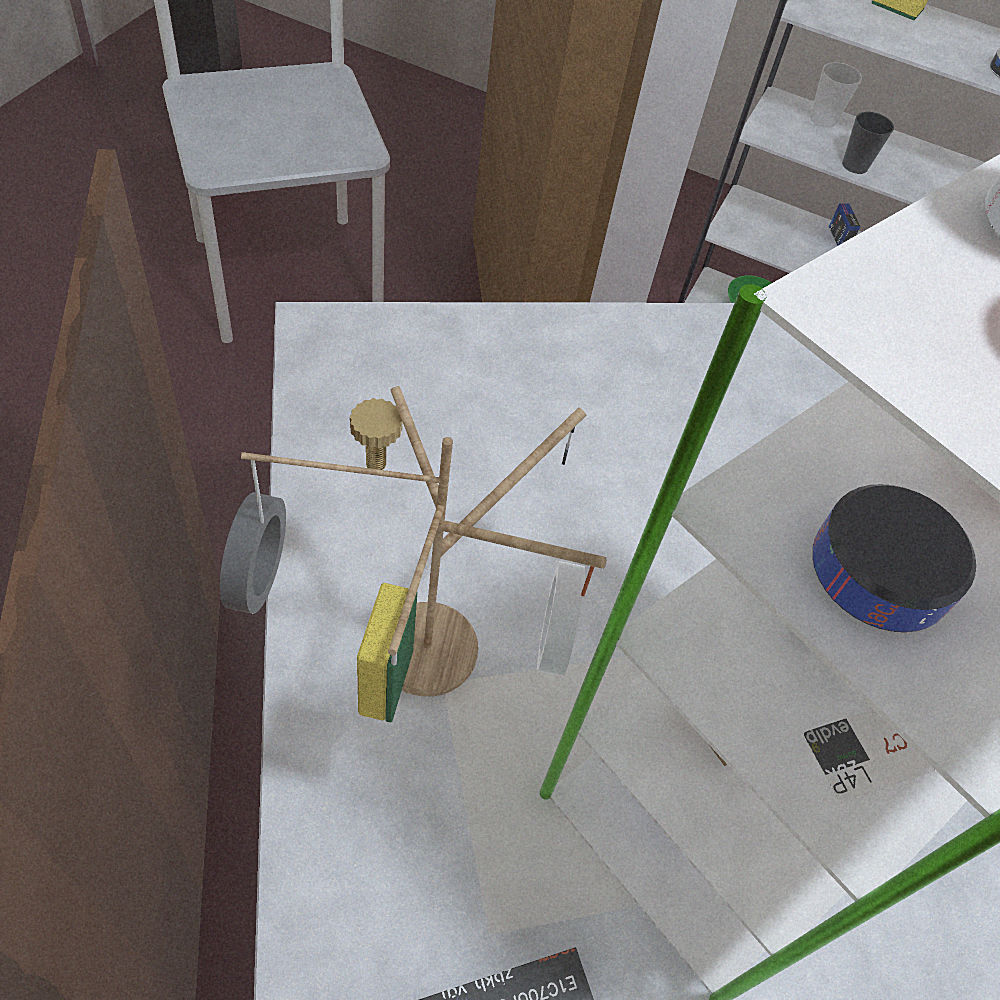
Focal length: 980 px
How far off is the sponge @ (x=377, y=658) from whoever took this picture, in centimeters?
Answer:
Its depth is about 75.5 centimetres.
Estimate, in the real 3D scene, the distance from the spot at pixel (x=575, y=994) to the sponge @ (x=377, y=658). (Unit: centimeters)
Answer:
Close to 37.6 centimetres.
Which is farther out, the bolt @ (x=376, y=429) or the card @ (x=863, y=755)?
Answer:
I'd go with the bolt.
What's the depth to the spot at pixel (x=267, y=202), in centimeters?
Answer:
The depth is 273.3 centimetres.
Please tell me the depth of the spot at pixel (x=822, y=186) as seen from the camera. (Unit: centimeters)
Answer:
I'd estimate 288.2 centimetres.
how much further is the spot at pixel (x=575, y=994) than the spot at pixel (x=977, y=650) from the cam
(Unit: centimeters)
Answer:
31.3 centimetres.
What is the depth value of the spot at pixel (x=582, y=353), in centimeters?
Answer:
Roughly 139.4 centimetres from the viewpoint.
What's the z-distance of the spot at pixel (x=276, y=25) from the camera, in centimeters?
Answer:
Roughly 326.2 centimetres from the viewpoint.
